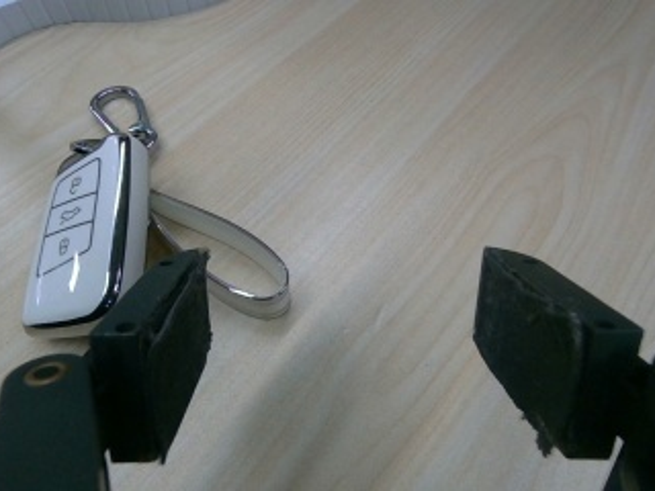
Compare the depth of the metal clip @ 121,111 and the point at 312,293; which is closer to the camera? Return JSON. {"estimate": "point at 312,293"}
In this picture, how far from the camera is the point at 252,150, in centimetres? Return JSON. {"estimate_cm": 18.7}
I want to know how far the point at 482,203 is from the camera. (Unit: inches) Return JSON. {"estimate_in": 7.0}
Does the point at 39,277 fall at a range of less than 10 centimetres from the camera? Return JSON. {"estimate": false}
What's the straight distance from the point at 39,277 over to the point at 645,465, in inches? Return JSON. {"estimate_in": 6.2}
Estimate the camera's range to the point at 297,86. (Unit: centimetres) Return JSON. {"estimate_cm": 20.7}
